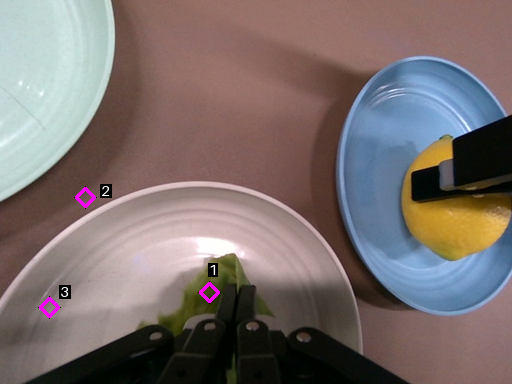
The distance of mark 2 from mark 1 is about 8.5 centimetres.
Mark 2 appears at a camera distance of 16.7 centimetres.
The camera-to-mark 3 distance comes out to 14.8 centimetres.
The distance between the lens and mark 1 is 16.5 centimetres.
